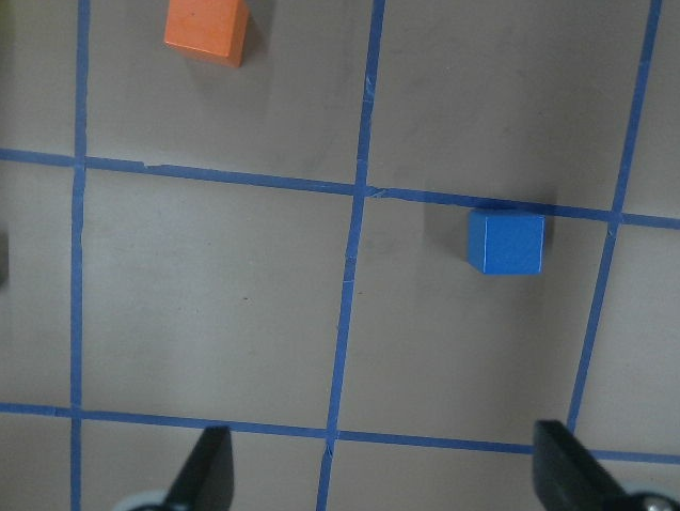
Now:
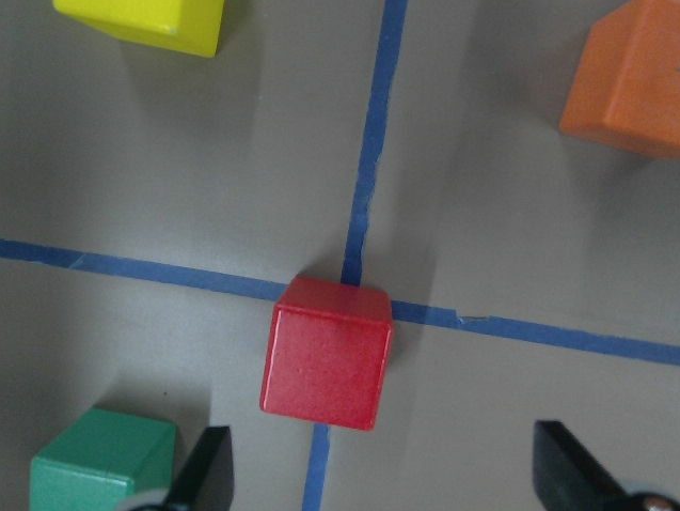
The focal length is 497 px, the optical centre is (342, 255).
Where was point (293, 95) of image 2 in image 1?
[34, 42]
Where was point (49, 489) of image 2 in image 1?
out of view
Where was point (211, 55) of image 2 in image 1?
out of view
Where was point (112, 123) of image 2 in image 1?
out of view
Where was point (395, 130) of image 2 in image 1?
[93, 60]
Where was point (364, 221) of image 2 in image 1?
[83, 113]
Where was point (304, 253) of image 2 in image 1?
[52, 134]
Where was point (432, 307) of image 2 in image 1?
[129, 161]
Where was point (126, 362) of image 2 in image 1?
out of view
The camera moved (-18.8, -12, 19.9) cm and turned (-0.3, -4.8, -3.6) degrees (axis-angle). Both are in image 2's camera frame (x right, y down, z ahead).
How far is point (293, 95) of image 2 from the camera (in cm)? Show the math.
Same point in image 1: (34, 42)
Lens distortion: small
Corrected for the turn = (34, 42) rotated by (0.3, 4.8, 3.6) degrees = (101, 32)
Disparity in x = 101 - 293 = -192 px
Pixels from centre = 101 - 342 = -241 px
Depth = (focal length · move right - pixels from centre · move ahead) / disparity = (497 · (-18.8) - (-241) · 19.9) / (-192) = (-9343.6 - (-4795.9)) / (-192) = -4547.7 / (-192) = 23.7 cm
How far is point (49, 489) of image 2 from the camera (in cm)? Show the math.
Same point in image 1: out of view, so can't triangulate
Estimated depth ≈ 22.1 cm
